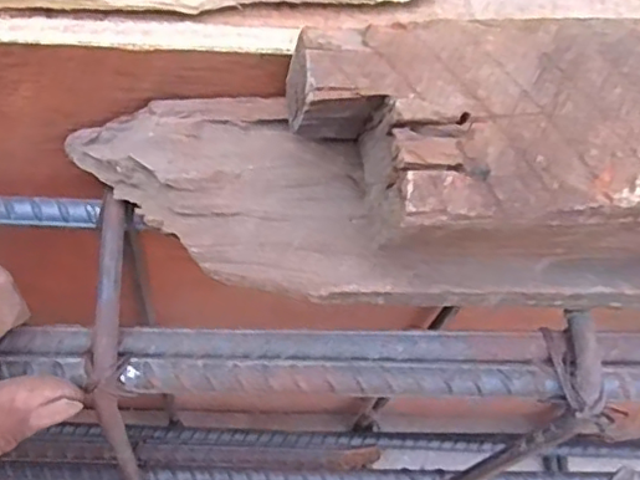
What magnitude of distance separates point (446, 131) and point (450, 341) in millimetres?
84

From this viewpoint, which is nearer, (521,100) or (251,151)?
(521,100)

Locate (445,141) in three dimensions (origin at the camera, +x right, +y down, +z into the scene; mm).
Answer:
(32, -26, 200)

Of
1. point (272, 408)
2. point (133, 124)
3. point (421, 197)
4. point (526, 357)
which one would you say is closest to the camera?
point (421, 197)

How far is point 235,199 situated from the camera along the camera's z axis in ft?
0.76

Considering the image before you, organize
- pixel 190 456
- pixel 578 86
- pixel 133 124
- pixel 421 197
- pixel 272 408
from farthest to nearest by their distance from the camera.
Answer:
pixel 272 408 → pixel 190 456 → pixel 133 124 → pixel 578 86 → pixel 421 197

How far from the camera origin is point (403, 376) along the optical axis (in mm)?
246

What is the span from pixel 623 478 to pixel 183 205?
0.16 meters

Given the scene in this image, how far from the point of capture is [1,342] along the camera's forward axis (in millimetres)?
219

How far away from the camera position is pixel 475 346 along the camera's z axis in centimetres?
25.6

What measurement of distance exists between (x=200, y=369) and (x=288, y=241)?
5.2 cm

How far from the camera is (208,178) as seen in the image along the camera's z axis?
0.750ft

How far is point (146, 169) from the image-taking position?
23.0cm

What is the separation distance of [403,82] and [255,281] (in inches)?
3.06

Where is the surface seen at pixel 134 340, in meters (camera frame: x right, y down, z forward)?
(-0.063, 0.034, 0.230)

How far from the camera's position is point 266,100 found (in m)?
0.24

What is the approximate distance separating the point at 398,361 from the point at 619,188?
8.7 centimetres

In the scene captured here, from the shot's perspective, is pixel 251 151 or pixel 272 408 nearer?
pixel 251 151

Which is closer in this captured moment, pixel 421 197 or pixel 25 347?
pixel 421 197

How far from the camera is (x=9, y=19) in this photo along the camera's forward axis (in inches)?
8.14

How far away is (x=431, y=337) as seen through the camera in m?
0.25

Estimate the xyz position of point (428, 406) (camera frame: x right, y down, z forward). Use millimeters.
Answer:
(84, 135, 592)

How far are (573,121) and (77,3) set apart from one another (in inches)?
5.72
